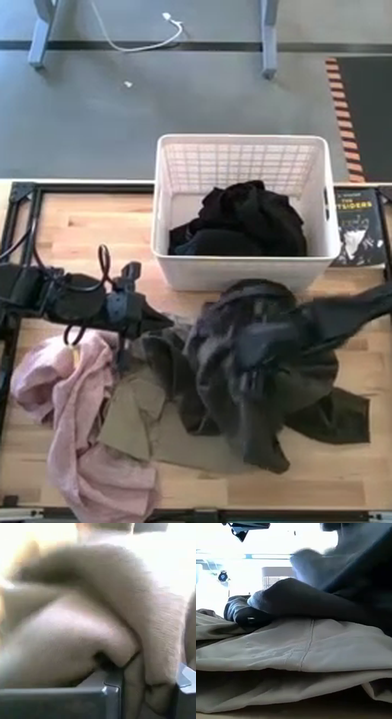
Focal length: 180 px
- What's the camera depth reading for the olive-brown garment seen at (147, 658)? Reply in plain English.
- I'd estimate 2.8 inches.
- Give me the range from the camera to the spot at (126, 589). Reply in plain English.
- About 3.2 inches from the camera.
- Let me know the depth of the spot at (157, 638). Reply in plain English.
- The depth is 2.8 inches.
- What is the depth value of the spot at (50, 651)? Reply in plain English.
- About 3.3 inches from the camera.
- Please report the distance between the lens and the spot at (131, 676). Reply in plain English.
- The camera is 2.8 inches from the spot at (131, 676).
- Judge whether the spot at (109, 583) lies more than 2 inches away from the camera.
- Yes.
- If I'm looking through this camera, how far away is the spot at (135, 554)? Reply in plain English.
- Maybe 3.4 inches.
